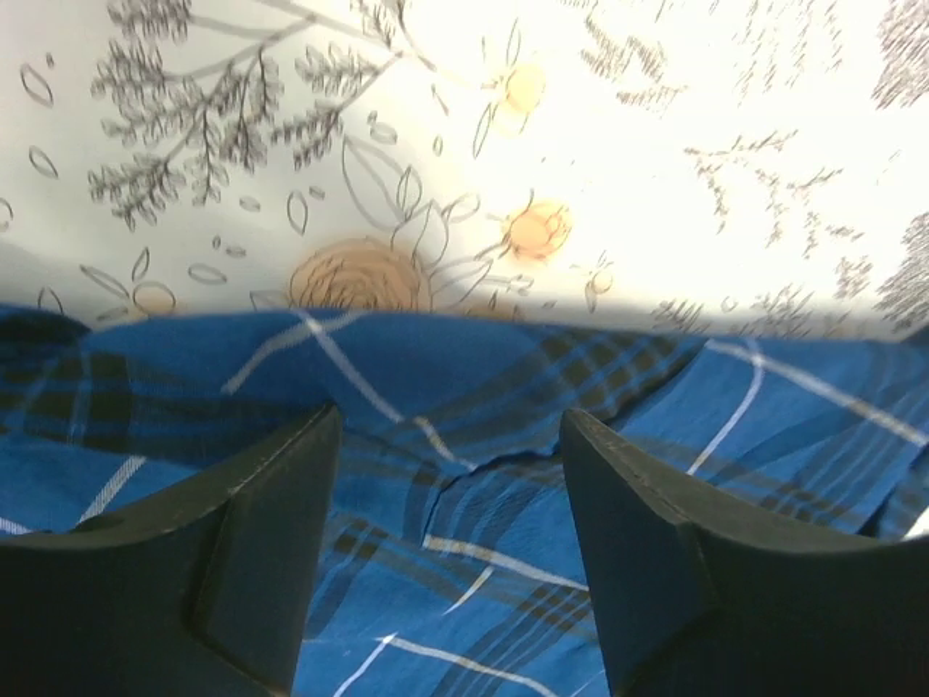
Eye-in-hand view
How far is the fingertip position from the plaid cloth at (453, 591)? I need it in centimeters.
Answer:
I estimate 9.9 centimeters.
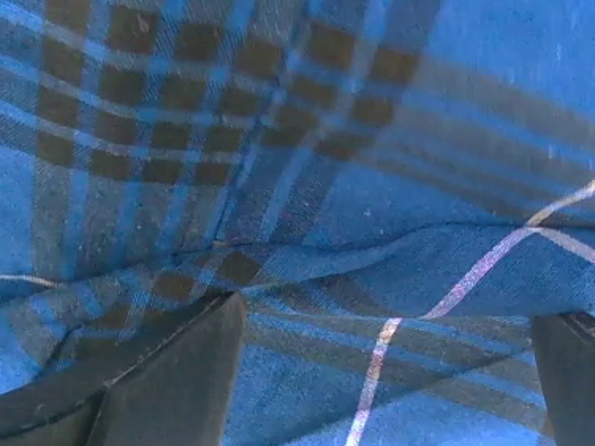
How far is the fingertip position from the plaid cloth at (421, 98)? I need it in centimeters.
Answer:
I estimate 5.5 centimeters.
